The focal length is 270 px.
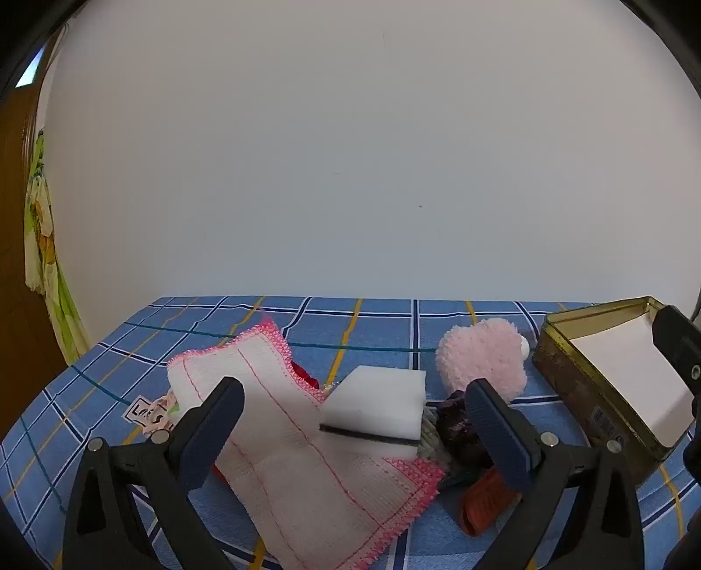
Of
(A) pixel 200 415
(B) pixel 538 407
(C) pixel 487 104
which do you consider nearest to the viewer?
(A) pixel 200 415

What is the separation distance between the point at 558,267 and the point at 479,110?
0.258 m

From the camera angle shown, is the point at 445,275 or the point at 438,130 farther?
the point at 445,275

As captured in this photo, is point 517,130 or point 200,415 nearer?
point 200,415

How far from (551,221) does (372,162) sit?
26.8 centimetres

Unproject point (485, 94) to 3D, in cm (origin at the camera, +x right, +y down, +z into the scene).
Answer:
(17.1, -25.2, 23.7)

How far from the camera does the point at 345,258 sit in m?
0.382

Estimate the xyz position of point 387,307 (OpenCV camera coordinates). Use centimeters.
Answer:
(5.4, 1.8, 37.9)

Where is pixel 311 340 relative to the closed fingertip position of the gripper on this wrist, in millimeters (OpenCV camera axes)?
(-45, 20, 191)

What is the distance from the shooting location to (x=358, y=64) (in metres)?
0.246

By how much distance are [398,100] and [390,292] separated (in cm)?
26.9

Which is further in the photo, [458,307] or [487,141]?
[458,307]

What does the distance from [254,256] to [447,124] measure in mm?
338

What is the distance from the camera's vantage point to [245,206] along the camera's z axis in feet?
1.208

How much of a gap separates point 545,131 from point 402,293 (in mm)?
323

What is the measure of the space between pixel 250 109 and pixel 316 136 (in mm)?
109

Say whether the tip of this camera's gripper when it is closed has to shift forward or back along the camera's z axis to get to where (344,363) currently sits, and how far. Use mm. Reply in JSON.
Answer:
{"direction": "forward", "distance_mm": 151}

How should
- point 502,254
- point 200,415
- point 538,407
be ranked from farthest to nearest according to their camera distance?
point 502,254
point 538,407
point 200,415

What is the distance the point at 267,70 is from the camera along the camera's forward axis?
0.850 feet

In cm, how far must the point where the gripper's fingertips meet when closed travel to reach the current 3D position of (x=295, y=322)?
24.1

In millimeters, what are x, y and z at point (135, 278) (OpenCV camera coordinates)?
(-489, -39, 474)

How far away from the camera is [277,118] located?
29.8 cm

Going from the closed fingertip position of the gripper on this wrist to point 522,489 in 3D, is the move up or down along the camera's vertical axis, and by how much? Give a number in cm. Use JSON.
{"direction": "down", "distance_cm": 2.3}

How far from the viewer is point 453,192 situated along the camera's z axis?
0.312m

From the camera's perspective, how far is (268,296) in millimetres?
431

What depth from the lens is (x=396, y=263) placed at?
1.223 feet

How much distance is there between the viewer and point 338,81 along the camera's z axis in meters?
0.263
